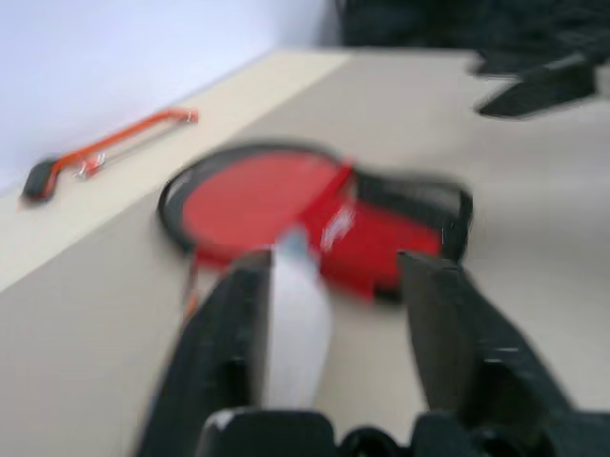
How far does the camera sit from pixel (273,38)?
70.7 cm
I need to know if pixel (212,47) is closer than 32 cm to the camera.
No
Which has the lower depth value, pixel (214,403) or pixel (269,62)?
Pixel (214,403)
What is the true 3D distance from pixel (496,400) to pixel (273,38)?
75.1 cm
